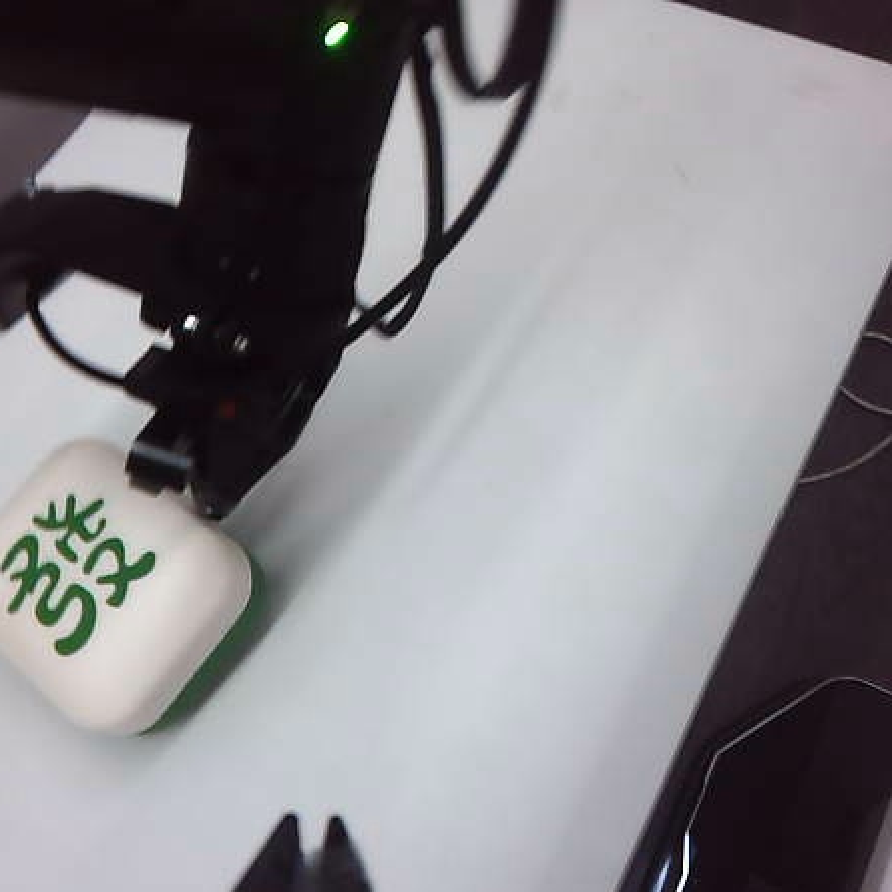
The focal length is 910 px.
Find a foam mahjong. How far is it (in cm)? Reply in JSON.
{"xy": [97, 583], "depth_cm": 33.8}
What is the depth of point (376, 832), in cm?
34.6
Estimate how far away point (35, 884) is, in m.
0.348
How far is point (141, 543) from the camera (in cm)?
34.0
